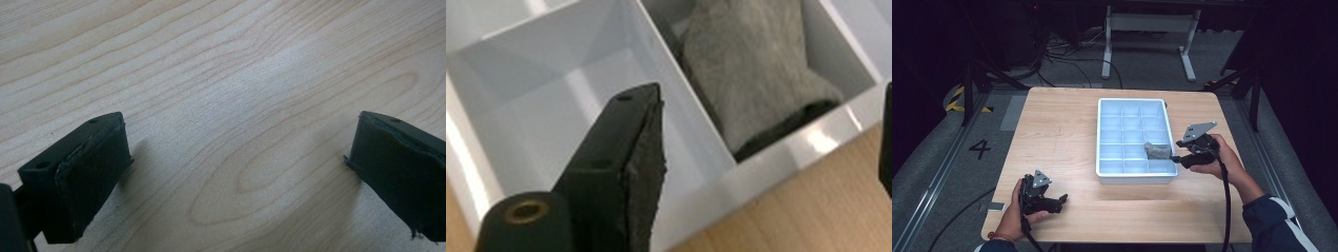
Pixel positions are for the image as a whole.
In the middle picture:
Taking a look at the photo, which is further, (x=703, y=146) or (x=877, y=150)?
(x=877, y=150)

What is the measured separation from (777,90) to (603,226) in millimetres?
87

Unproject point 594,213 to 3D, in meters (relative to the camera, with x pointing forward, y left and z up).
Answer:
(0.072, 0.010, -0.012)

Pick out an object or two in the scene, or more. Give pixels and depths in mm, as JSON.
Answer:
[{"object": "grey cloth", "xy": [741, 27], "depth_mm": 153}]

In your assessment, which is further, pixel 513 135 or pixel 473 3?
pixel 473 3

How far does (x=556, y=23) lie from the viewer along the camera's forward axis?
169 mm

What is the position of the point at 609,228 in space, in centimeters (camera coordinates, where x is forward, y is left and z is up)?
(7.2, 0.8, -1.4)

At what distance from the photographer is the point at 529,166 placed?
0.197 meters

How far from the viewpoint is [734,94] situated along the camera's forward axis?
158mm

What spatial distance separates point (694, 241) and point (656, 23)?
93 mm

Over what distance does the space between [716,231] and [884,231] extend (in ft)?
0.240

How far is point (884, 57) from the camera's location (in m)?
0.221

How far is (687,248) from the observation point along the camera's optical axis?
0.651 feet

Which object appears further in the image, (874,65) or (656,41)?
(874,65)

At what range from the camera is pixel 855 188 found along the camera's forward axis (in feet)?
0.680

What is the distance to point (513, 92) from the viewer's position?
0.661ft

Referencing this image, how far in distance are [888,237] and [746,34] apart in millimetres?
116

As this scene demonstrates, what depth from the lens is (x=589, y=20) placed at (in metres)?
0.178
